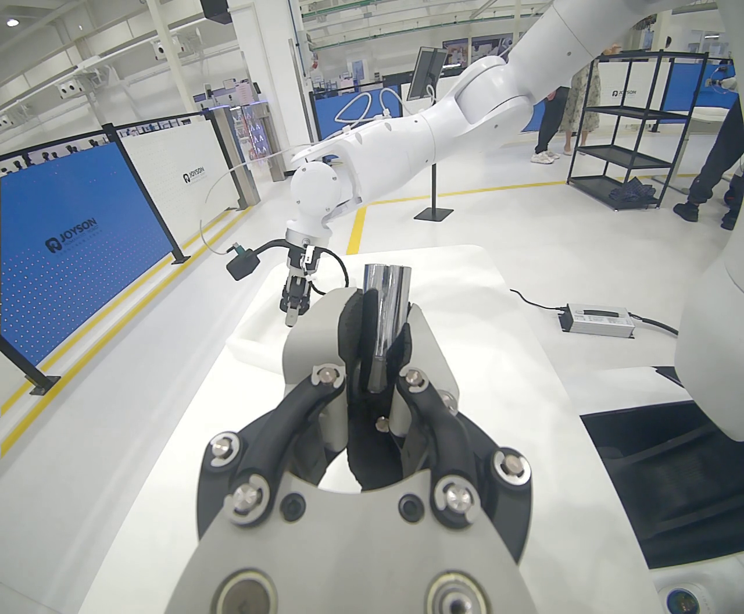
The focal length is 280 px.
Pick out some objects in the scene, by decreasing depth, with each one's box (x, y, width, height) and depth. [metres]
1. dark cloth: [535, 86, 35, 68]; 3.195 m
2. white barrier panel: [599, 59, 71, 67]; 3.067 m
3. white barrier panel: [122, 120, 116, 125]; 2.671 m
4. black sign stand: [414, 164, 39, 58]; 2.515 m
5. dark cloth: [609, 177, 47, 25]; 2.082 m
6. black metal shelf rack: [567, 51, 141, 159]; 2.015 m
7. black sign stand: [102, 123, 89, 142]; 1.954 m
8. silver power adapter: [559, 304, 76, 34]; 1.227 m

